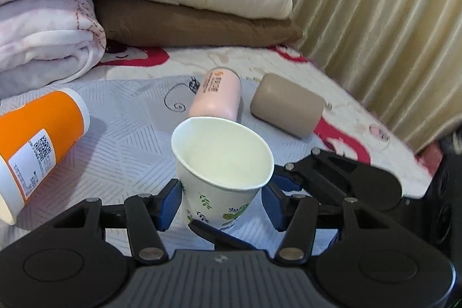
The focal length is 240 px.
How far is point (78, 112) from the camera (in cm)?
20.5
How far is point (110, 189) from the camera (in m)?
0.207
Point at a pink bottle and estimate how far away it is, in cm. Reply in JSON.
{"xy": [219, 93], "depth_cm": 29.0}
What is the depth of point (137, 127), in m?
0.284
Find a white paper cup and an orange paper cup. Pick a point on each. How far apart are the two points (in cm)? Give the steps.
White paper cup: pixel (224, 163), depth ≈ 16.6 cm
Orange paper cup: pixel (28, 132), depth ≈ 14.3 cm
Offset in the image plane ≈ 15.4 cm
Depth offset = 16.6 − 14.3 = 2.3 cm
Distance = √(offset in the image plane² + depth offset²) = √(15.4² + 2.3²) = 15.6 cm
